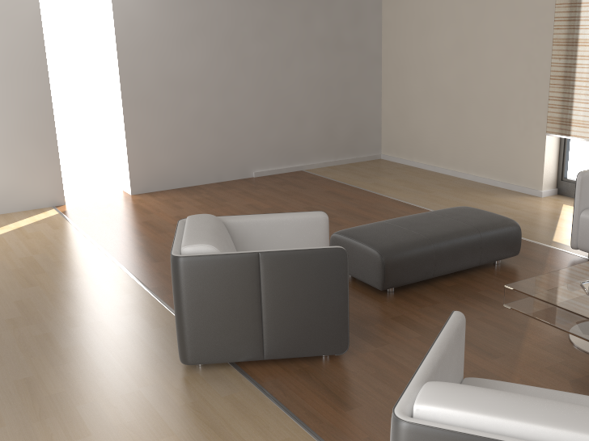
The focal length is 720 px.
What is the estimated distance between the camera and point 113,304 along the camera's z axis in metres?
4.79

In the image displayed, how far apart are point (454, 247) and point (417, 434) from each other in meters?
3.00

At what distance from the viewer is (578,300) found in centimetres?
382

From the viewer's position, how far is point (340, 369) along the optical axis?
3793mm

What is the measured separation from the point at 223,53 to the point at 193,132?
934 millimetres

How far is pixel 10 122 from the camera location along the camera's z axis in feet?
23.3

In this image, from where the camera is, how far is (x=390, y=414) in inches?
131

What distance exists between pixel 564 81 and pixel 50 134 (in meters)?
5.06

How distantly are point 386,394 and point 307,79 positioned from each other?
577 cm

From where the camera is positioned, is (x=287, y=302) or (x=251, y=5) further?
(x=251, y=5)

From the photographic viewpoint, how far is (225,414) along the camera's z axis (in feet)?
11.1

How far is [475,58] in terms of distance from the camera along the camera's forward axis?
7757mm

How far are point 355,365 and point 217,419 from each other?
0.86 m

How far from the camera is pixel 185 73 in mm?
7892

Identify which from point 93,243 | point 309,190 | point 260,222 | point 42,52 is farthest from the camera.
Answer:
point 309,190

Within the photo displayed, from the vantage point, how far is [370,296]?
4794 mm

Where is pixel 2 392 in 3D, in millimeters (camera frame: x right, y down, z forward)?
(-1495, 884, 3676)

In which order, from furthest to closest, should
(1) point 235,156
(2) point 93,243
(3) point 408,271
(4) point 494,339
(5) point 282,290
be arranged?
1. (1) point 235,156
2. (2) point 93,243
3. (3) point 408,271
4. (4) point 494,339
5. (5) point 282,290

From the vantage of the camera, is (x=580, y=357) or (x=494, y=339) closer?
(x=580, y=357)

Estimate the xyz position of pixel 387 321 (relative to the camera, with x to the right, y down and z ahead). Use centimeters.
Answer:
(57, 62, 437)

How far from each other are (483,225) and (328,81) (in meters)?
4.21

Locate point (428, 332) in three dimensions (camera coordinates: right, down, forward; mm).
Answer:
(791, 662, 4207)

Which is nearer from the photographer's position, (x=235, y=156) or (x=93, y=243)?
(x=93, y=243)
